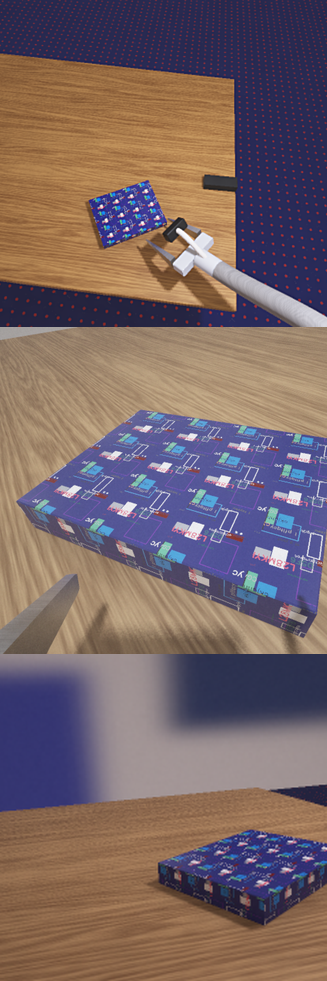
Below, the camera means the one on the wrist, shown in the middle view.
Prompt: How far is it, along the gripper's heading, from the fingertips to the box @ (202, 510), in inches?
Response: 3.1

